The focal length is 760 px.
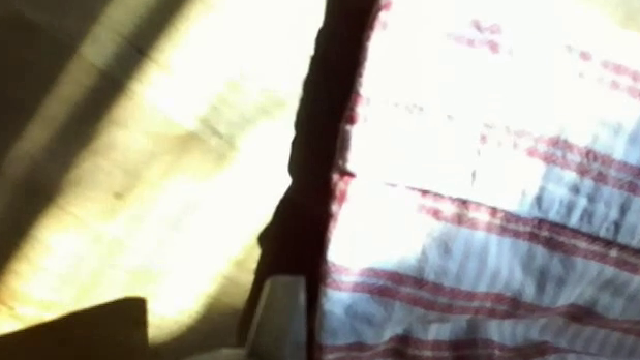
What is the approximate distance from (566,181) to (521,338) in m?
0.056

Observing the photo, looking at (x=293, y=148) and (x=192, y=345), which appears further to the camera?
(x=192, y=345)

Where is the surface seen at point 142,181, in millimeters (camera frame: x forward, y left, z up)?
(230, 53, -1)

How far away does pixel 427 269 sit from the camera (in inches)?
9.36

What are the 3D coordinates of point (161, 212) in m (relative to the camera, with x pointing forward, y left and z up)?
(0.235, 0.048, -0.010)

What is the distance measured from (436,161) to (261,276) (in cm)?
6.8

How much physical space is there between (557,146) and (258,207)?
0.094 metres

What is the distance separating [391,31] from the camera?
0.698 feet

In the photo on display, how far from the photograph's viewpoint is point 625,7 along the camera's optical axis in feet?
0.739

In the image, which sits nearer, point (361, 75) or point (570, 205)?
point (361, 75)

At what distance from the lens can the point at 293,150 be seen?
0.231m

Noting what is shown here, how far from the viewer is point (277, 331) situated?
132mm

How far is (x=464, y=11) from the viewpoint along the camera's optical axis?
8.53 inches

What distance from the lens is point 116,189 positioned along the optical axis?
231mm

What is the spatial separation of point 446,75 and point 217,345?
0.381ft

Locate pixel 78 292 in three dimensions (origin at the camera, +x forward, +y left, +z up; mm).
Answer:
(242, 76, -36)

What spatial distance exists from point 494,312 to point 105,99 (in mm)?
138

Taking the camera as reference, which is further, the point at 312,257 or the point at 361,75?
the point at 312,257

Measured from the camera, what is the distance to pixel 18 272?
0.237 m

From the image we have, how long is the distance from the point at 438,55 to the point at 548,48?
3.4 centimetres

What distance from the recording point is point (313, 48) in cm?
22.1
